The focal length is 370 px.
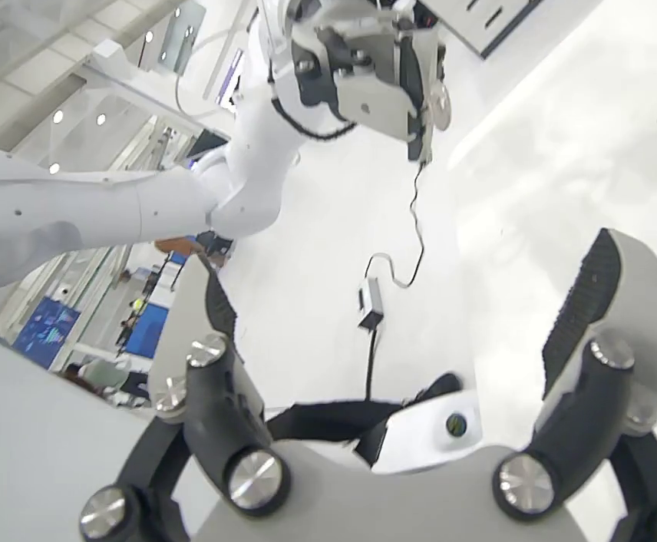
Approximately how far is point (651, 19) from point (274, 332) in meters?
3.160

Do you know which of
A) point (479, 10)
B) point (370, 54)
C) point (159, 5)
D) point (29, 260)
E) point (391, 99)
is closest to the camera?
point (391, 99)

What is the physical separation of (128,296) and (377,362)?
3.940 metres

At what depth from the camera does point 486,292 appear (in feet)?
1.189

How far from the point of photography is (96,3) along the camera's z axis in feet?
15.244

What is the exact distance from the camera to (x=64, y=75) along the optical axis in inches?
174.11

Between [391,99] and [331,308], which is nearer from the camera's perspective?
[391,99]

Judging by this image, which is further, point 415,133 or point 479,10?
point 479,10

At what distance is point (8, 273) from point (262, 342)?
3.078 meters

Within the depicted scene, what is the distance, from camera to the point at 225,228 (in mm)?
472

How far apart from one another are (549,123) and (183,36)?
6340 millimetres

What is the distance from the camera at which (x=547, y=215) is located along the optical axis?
0.322 m

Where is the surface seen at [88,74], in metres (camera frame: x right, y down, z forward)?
(-3.100, -2.529, 4.731)

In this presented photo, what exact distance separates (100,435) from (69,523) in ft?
0.226

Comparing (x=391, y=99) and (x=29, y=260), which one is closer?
(x=391, y=99)

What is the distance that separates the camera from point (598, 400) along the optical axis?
62 millimetres

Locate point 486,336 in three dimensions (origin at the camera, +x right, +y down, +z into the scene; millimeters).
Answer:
(155, 64, 344)

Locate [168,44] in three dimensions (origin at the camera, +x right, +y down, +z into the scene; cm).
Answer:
(-234.7, -330.5, 526.2)

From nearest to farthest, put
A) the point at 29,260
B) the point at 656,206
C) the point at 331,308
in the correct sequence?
the point at 656,206, the point at 29,260, the point at 331,308

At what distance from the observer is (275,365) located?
295.4cm

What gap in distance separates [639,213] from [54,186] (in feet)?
1.796

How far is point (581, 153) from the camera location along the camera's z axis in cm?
30.7

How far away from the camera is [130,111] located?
17.456 feet
